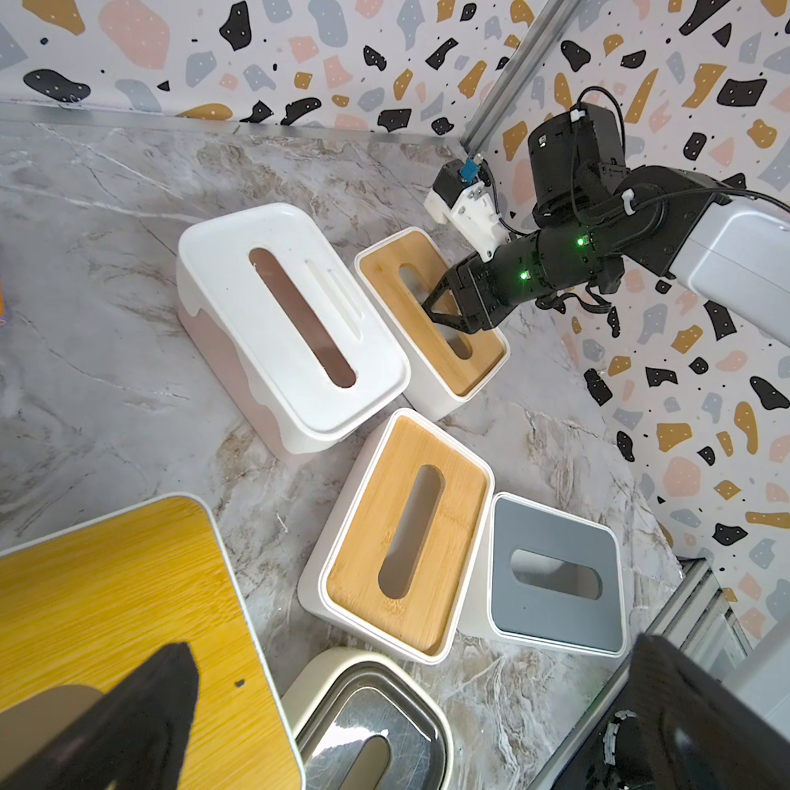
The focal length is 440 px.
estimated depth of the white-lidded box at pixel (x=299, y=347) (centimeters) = 35
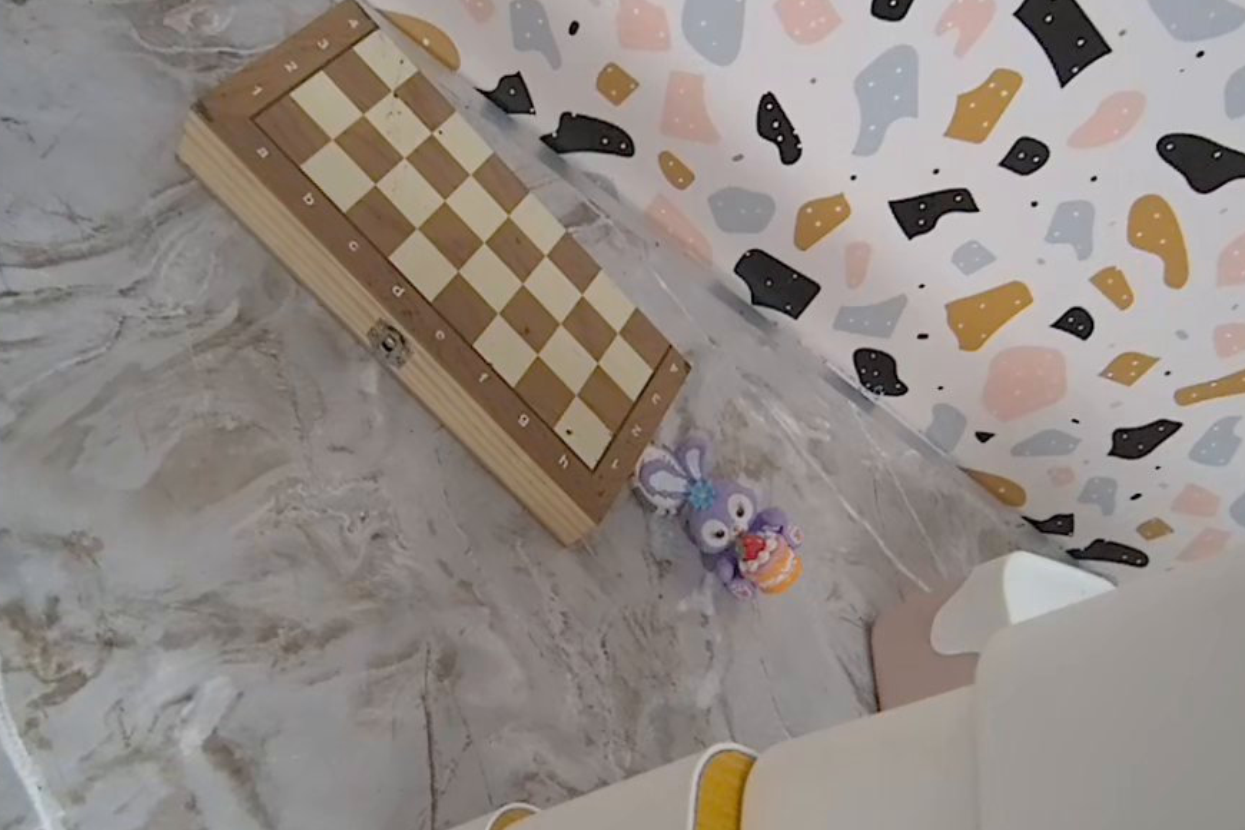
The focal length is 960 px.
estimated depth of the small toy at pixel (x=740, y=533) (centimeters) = 49
